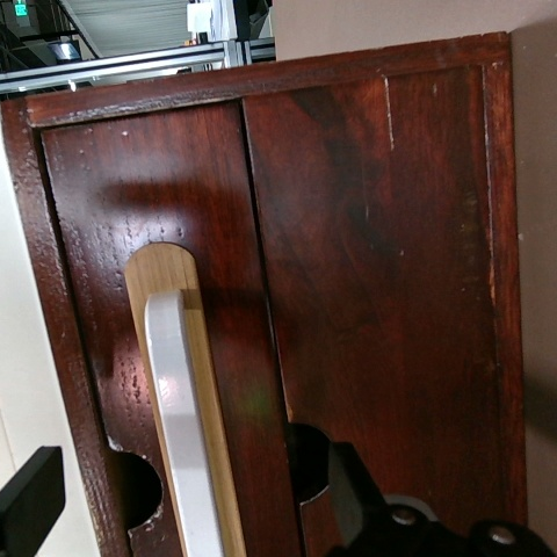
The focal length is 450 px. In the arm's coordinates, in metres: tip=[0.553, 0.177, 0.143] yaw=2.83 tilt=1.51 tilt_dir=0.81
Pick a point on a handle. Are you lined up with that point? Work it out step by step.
Handle: at (182, 441)
Going straight down, the gripper lands at: (193, 429)
Gap right in the image ≈ 0.004 m
Gap up in the image ≈ -0.005 m
Image right, in the arm's axes = (cos(yaw), sin(yaw)) = (cos(2.83), sin(2.83)) = (-0.952, 0.307)
Image up, in the arm's axes = (-sin(yaw), cos(yaw)) = (-0.307, -0.952)
Move = gap right · image right + gap up · image up = 0.004 · (-0.952, 0.307) + (-0.005) · (-0.307, -0.952) = (-0.002, 0.006) m
New position = tip + move = (0.553, 0.177) + (-0.002, 0.006) = (0.551, 0.183) m
Length of the move = √((-0.002)² + 0.006²) = 0.006 m
Lined up (within 0.02 m)? 0.006 < 0.02, so yes
